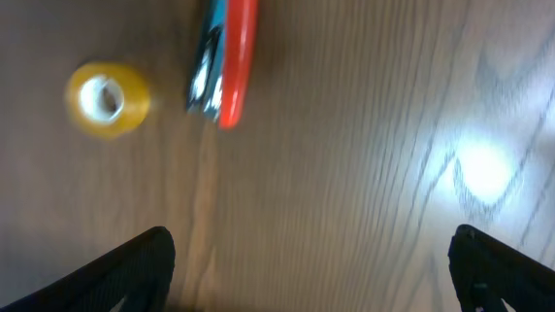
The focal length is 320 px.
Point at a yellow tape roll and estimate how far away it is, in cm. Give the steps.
Position in the image: (107, 93)
Edge pixels: (107, 63), (107, 138)
Size in pixels = 138 - 63 = 75 px
Real size ≈ 5.8 cm
Depth = focal length × real size / size in pixels = 320 × 5.8 / 75 = 24.7 cm
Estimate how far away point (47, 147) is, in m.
0.274
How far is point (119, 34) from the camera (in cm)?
24.2
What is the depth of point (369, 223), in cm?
25.4
